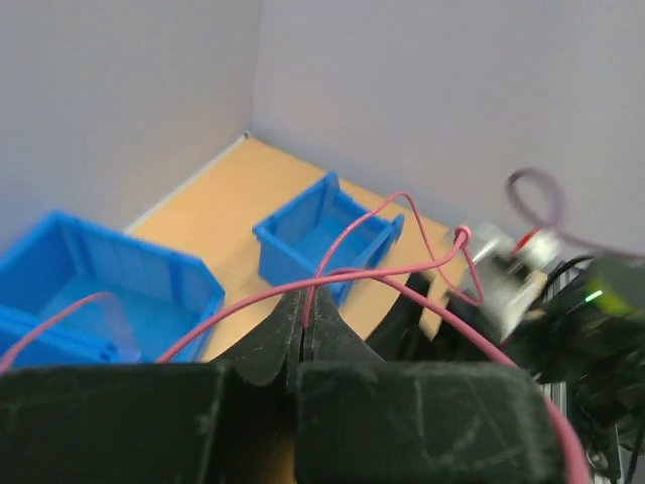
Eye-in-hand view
(1) Would the spot at pixel 245,466 be more than 3 cm from the camera in this shot?
a. Yes
b. No
Solution: a
(2) Measure how far the spot at pixel 385,173 and the spot at pixel 416,132 are from each other.
a. 75 cm
b. 22 cm
c. 40 cm
d. 12 cm
Solution: d
(3) Does the spot at pixel 573,25 appear closer to the camera than the spot at pixel 613,308 in this picture?
a. No
b. Yes
Solution: a
(4) Please verify whether the lens is less than 40 cm from the spot at pixel 416,132.
a. No
b. Yes
Solution: a
(5) I want to know how far the spot at pixel 611,247 is from the camera.
a. 18 cm
b. 36 cm
c. 75 cm
Solution: c
